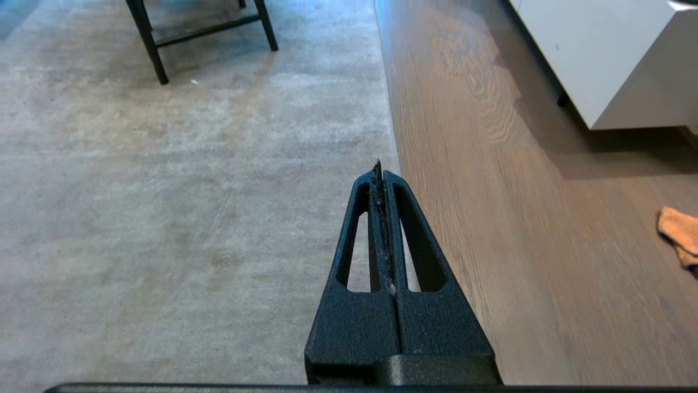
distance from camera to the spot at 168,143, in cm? 102.9
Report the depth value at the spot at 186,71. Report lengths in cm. 122.4
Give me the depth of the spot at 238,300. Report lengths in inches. 30.0
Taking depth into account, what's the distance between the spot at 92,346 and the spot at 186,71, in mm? 906
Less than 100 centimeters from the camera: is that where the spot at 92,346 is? yes
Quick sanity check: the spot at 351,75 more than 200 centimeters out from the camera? no
